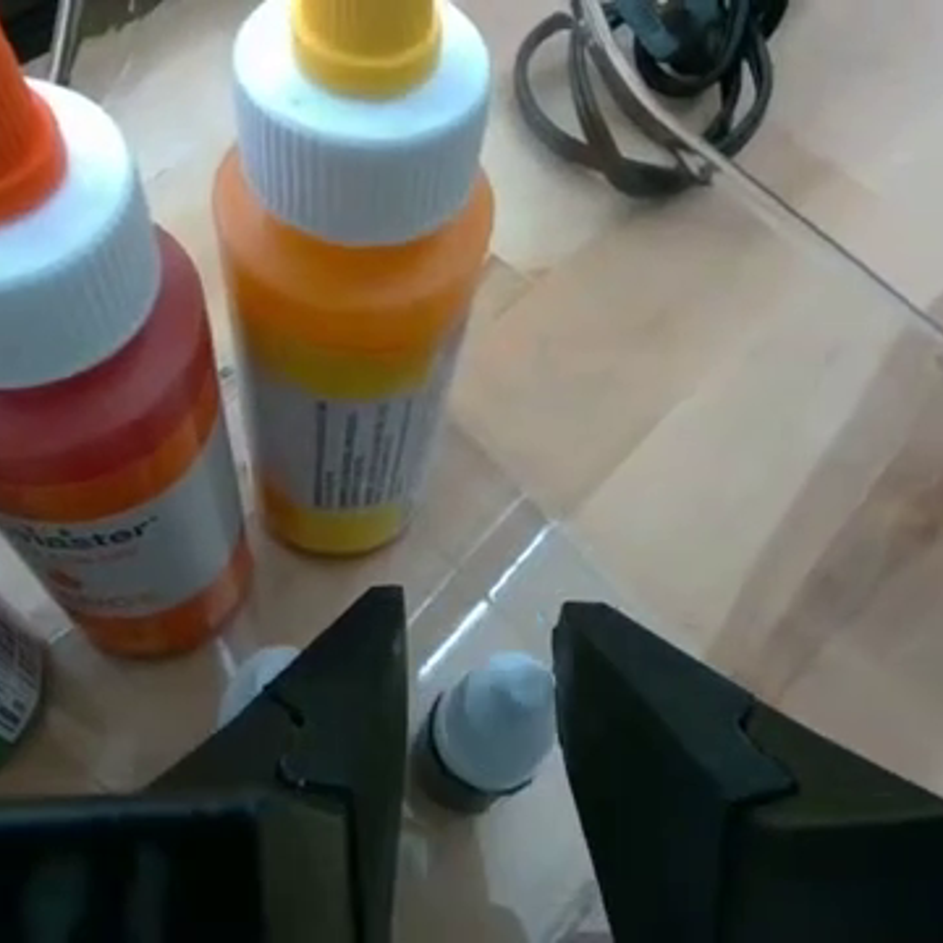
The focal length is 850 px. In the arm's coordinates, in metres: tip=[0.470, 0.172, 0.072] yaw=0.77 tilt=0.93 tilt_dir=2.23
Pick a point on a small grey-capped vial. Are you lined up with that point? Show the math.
Small grey-capped vial: at (491, 721)
Going straight down, the gripper lands at: (470, 666)
Gap right in the picture ≈ 0.004 m
Gap up in the picture ≈ -0.008 m
Picture right, in the arm's axes = (cos(yaw), sin(yaw)) = (cos(0.77), sin(0.77)) = (0.718, 0.696)
Picture up, in the arm's axes = (-sin(yaw), cos(yaw)) = (-0.696, 0.718)
Move = gap right * picture right + gap up * picture up = 0.004 * (0.718, 0.696) + (-0.008) * (-0.696, 0.718) = (0.008, -0.003) m
Goal = tip + move = (0.470, 0.172) + (0.008, -0.003) = (0.478, 0.169) m
Distance to move = sqrt(0.008^2 + (-0.003)^2) = 0.009 m
Lined up (within 0.02 m)? 0.009 < 0.02, so yes
